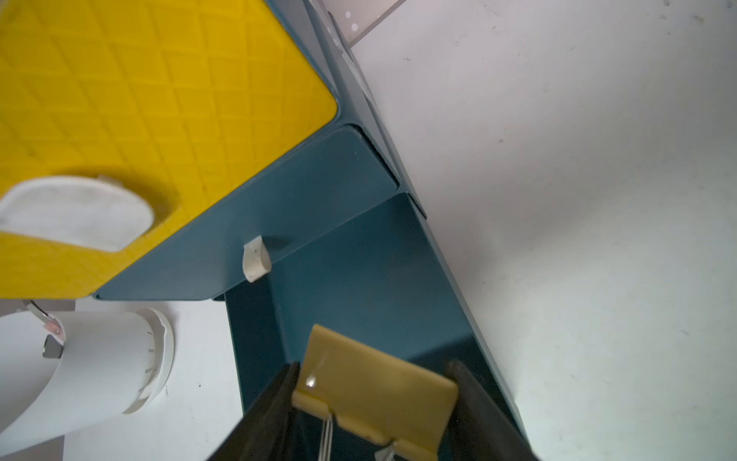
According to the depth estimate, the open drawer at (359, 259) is 25 cm from the camera.
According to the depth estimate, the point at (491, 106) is 24 cm from the camera.
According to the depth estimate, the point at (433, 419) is 8 cm from the camera.
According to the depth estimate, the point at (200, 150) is 9 cm from the camera.
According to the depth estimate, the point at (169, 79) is 7 cm from the camera.
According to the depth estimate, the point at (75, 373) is 25 cm from the camera.
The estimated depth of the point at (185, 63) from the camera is 7 cm.
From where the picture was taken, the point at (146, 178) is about 9 cm away.
